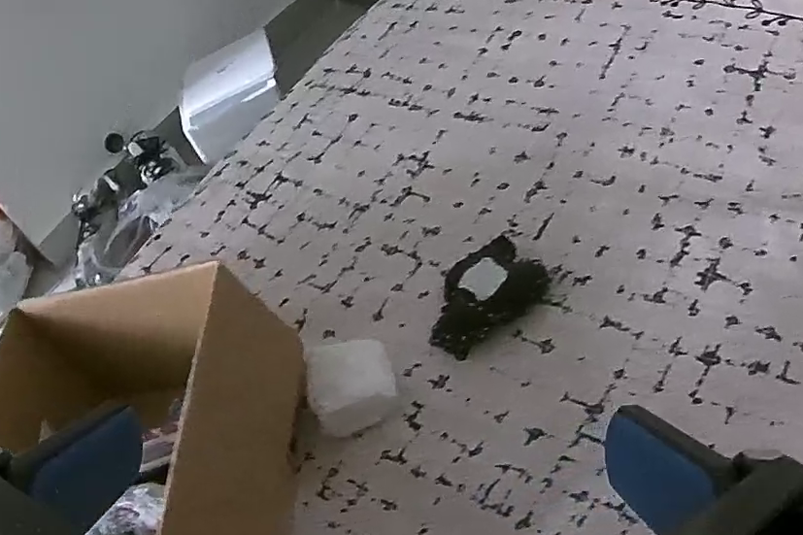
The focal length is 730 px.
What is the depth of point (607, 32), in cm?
46.3
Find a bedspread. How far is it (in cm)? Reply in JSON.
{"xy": [788, 226], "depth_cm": 32.0}
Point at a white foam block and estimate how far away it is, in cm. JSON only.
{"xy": [351, 386], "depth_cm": 34.0}
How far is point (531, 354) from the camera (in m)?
0.345
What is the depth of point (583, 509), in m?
0.273
